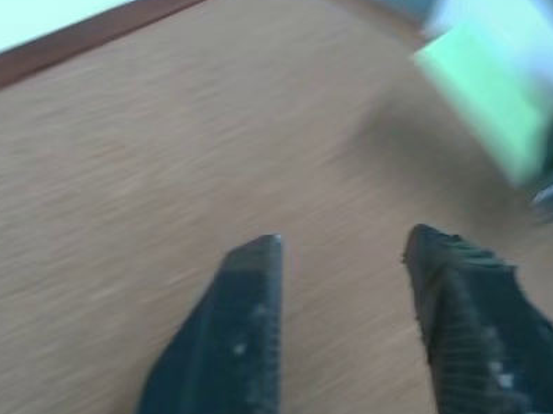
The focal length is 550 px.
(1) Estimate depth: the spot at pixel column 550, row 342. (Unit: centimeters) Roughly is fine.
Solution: 6 centimeters
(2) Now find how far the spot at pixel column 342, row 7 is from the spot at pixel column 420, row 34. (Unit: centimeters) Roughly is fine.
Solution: 5 centimeters
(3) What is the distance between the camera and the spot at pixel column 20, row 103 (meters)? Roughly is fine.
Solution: 0.22 meters
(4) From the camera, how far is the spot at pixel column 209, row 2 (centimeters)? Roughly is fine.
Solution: 31 centimeters
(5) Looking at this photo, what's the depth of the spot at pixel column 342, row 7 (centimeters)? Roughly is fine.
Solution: 34 centimeters
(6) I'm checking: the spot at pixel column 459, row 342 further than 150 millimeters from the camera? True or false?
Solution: false
